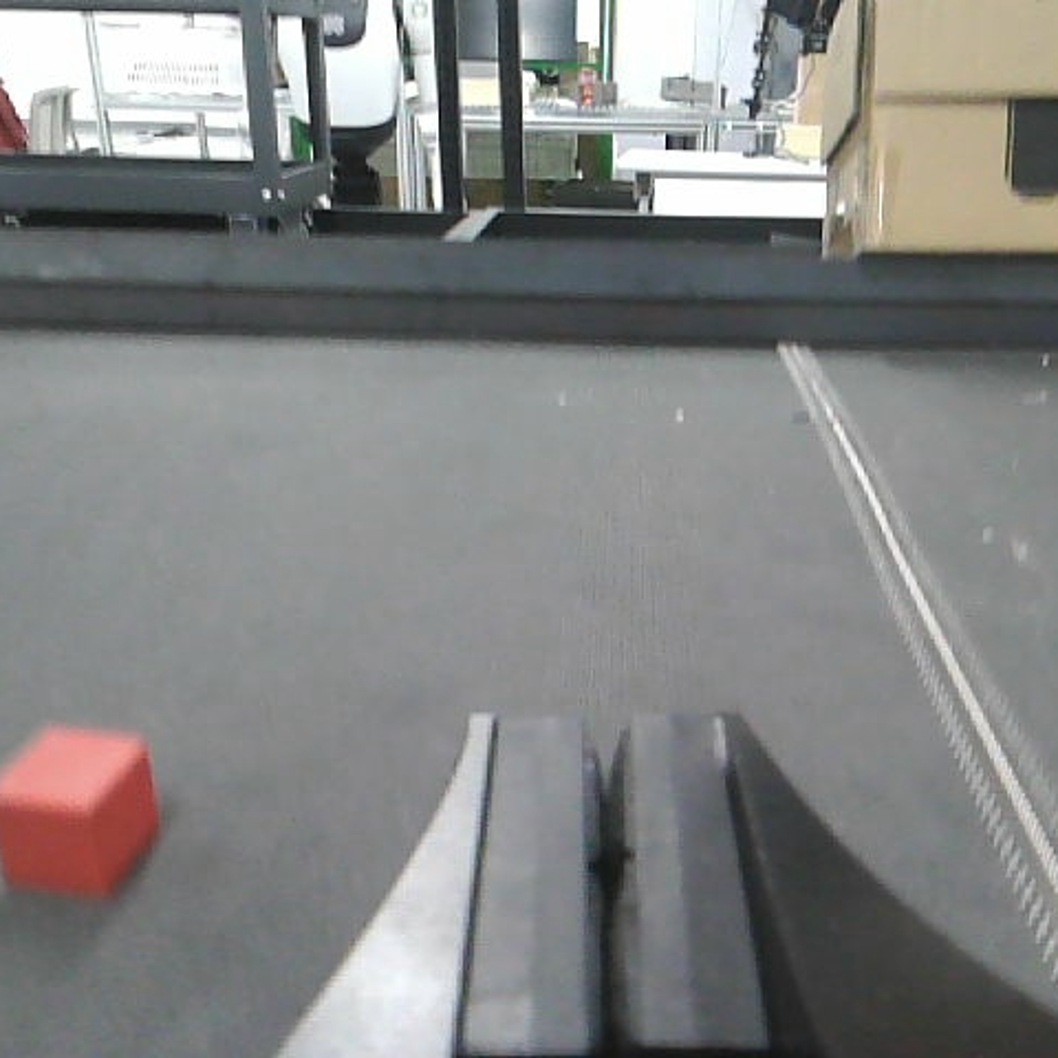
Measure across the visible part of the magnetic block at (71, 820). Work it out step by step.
Real size: about 5.2 cm
Edge pixels: (71, 728), (71, 893)
Apparent size = 893 - 728 = 165 px
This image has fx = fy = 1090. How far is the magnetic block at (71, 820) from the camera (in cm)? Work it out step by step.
Depth = focal length * real size / apparent size = 1090 * 5.2 / 165 = 34.4 cm
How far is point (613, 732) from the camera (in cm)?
42.4
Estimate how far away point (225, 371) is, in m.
0.87
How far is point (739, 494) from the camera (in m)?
0.65
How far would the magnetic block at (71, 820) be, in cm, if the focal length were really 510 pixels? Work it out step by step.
Depth = focal length * real size / apparent size = 510 * 5.2 / 165 = 16.1 cm
